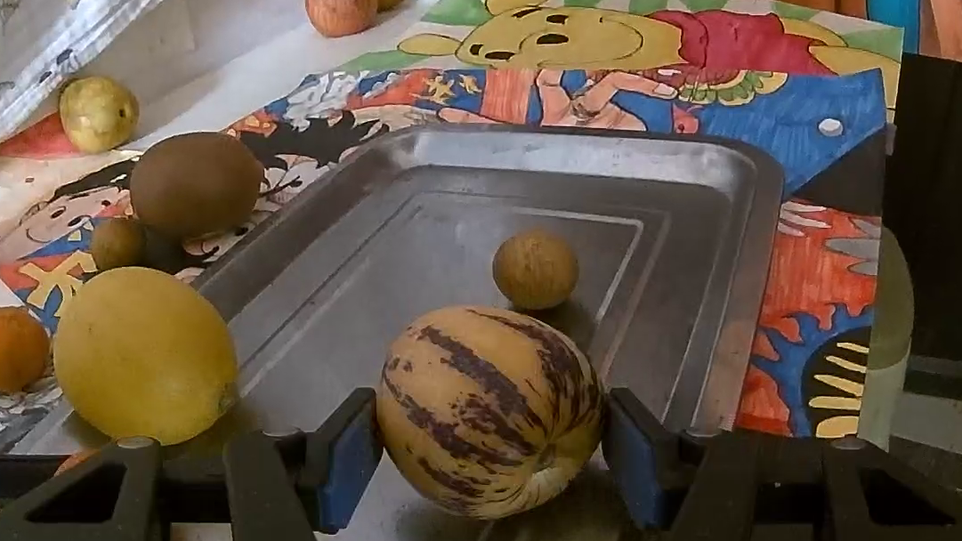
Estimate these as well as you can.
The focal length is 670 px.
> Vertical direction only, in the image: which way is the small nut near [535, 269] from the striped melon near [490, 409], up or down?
Up
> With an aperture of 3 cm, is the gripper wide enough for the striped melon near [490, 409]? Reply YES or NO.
NO
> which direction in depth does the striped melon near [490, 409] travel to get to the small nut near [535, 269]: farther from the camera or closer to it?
Farther
